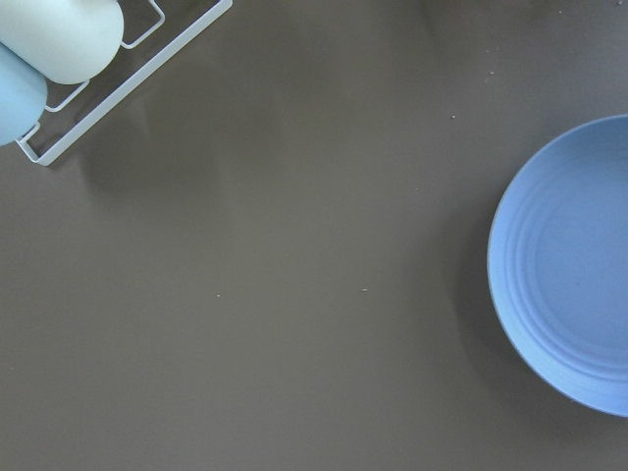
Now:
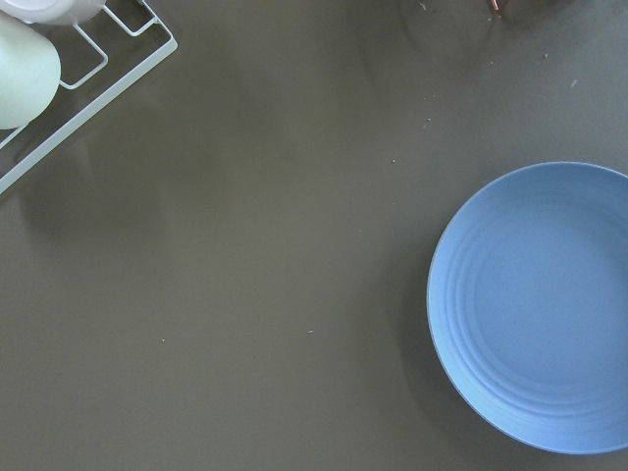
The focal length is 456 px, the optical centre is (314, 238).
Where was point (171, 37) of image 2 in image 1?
out of view
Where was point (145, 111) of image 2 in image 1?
[200, 69]
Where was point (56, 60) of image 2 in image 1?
[119, 14]
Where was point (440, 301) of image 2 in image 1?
[500, 261]
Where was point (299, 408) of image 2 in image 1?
[353, 365]
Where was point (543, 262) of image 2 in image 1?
[610, 222]
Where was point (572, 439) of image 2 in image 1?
out of view
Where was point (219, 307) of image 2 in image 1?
[274, 265]
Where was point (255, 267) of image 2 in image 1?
[309, 226]
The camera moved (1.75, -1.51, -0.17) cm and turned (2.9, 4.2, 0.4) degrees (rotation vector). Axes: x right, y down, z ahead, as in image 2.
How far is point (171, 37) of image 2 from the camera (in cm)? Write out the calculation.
In image 1: out of view, so can't triangulate
Depth by eye ≈ 40.4 cm
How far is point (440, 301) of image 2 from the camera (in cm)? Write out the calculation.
In image 1: (500, 261)
Lens distortion: small
Without the rotation = (500, 261) rotated by (-2.9, -4.2, -0.4) degrees = (463, 282)
Shift in x = 463 - 440 = 23 px
Pixels from centre = 463 - 314 = 149 px
Depth = (focal length * move right - pixels from centre * move ahead) / shift = (456 * 1.75 - 149 * (-0.17)) / 23 = (798 - (-25.33)) / 23 = 823.33 / 23 = 35.8 cm
